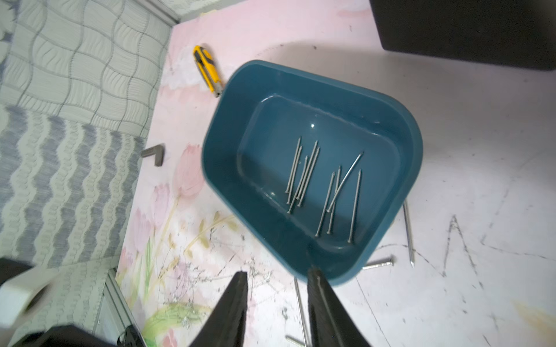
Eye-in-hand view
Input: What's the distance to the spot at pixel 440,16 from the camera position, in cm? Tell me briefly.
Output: Roughly 14.0cm.
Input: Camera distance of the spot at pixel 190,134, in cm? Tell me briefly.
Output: Its depth is about 42.5cm.
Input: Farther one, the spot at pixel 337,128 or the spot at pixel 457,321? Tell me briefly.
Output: the spot at pixel 337,128
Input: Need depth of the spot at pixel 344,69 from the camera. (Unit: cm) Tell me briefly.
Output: I'd say 24.0cm.
